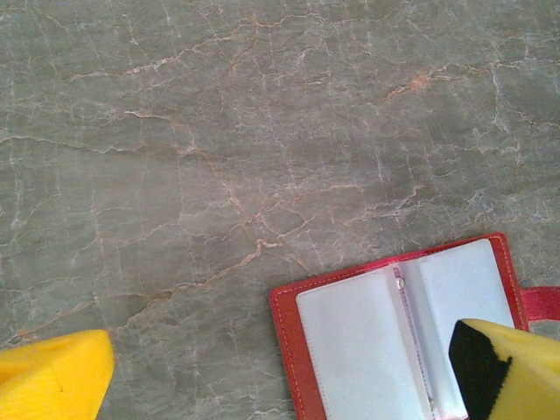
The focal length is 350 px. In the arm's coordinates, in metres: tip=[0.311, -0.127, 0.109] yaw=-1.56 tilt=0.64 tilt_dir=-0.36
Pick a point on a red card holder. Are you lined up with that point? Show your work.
Red card holder: at (535, 304)
Spot straight below the gripper: (236, 298)
Gap right in the picture ≈ 0.196 m
Gap up in the picture ≈ -0.011 m
Picture right, in the arm's axes = (cos(yaw), sin(yaw)) = (cos(-1.56), sin(-1.56)) = (0.011, -1.000)
Picture up, in the arm's axes = (-sin(yaw), cos(yaw)) = (1.000, 0.011)
Move = gap right × picture right + gap up × picture up = 0.196 × (0.011, -1.000) + (-0.011) × (1.000, 0.011) = (-0.009, -0.196) m
Target = tip + move = (0.311, -0.127) + (-0.009, -0.196) = (0.302, -0.323) m
Length of the move = √((-0.009)² + (-0.196)²) = 0.196 m
Lined up (within 0.02 m)? 0.196 ≥ 0.02, so no
